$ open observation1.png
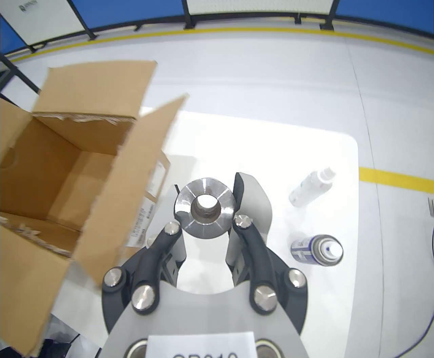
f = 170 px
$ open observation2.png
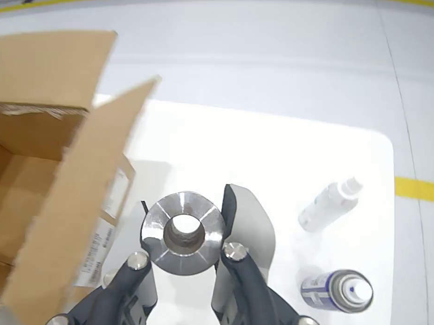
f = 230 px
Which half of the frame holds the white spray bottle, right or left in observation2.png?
right

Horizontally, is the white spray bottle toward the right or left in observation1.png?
right

